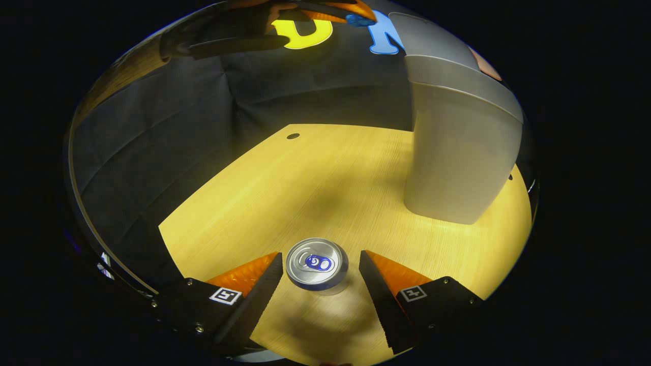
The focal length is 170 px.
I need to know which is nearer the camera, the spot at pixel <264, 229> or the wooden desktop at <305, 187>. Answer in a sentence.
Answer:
Comparing the spot at pixel <264, 229> with the wooden desktop at <305, 187>, the nearer to the camera is the spot at pixel <264, 229>.
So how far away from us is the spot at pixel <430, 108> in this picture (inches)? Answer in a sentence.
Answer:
The estimated depth of the spot at pixel <430, 108> from the camera is 5.1 in.
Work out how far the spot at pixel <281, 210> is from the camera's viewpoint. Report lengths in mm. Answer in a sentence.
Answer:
The z-distance from the camera to the spot at pixel <281, 210> is 311 mm.
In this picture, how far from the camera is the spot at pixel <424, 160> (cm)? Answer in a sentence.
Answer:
Seen from the camera, the spot at pixel <424, 160> lies at a depth of 18.6 cm.
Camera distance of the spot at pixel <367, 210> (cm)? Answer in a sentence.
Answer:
Looking through the camera, the spot at pixel <367, 210> is about 27.7 cm away.
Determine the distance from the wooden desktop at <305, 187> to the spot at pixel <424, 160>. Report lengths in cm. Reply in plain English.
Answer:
Straight-line distance, the wooden desktop at <305, 187> to the spot at pixel <424, 160>: 24.5 cm.
